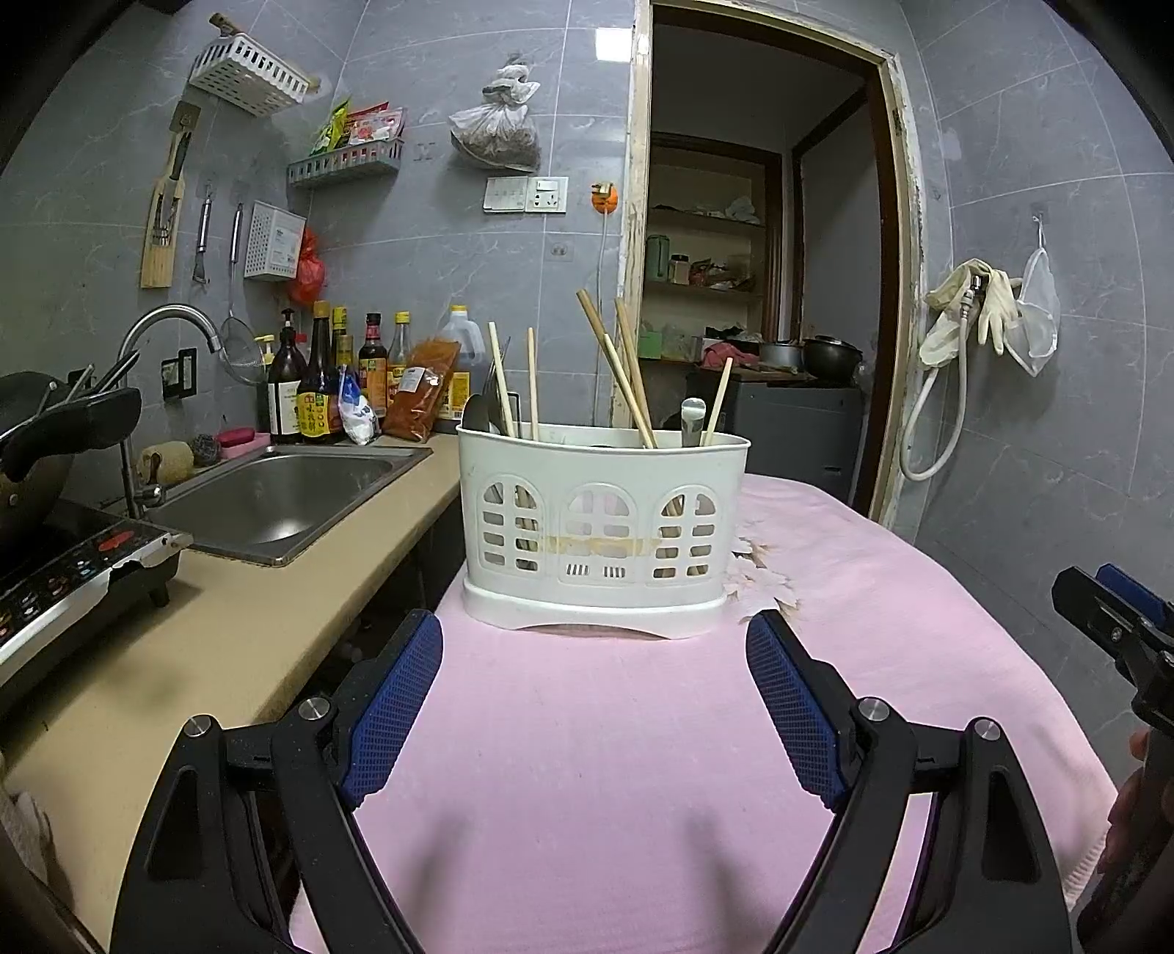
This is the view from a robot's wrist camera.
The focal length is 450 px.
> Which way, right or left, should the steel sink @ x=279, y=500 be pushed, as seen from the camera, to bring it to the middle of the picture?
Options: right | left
right
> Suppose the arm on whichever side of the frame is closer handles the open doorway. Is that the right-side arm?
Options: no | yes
yes
